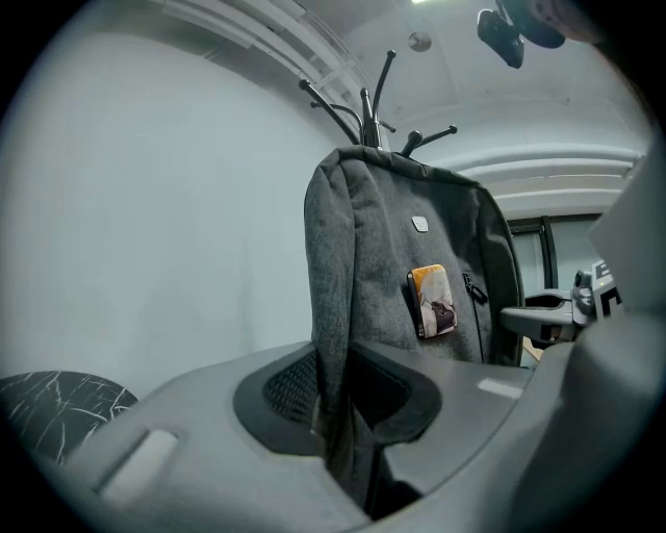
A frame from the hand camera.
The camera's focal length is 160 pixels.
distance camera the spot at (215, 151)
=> About 604 mm.
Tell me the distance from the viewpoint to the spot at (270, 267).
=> About 836 mm.
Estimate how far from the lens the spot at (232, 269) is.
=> About 676 mm.
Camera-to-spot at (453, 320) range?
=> About 132 mm.
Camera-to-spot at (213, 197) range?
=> About 618 mm.
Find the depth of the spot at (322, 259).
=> About 108 mm.
